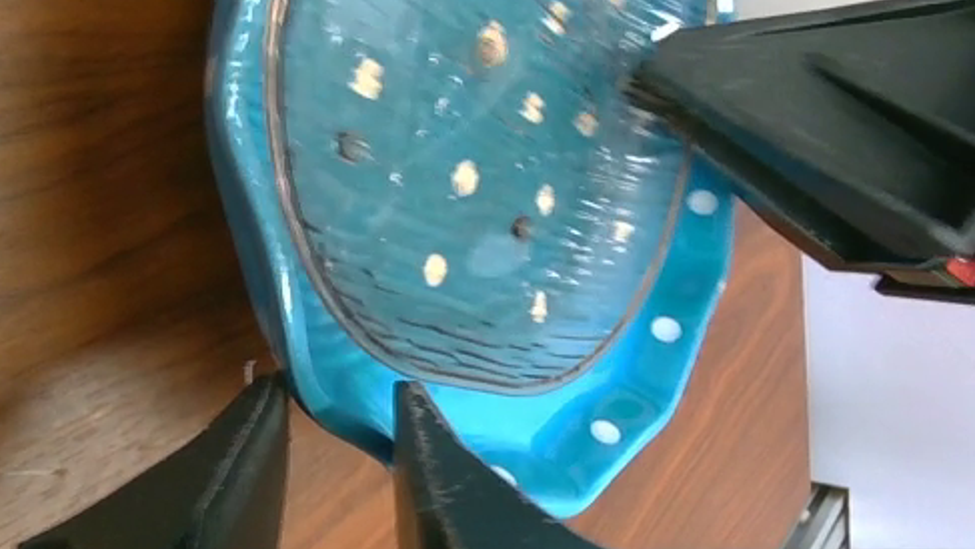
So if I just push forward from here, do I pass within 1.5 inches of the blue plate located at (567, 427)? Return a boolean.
false

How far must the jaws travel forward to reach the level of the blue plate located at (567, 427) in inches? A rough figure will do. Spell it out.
one inch

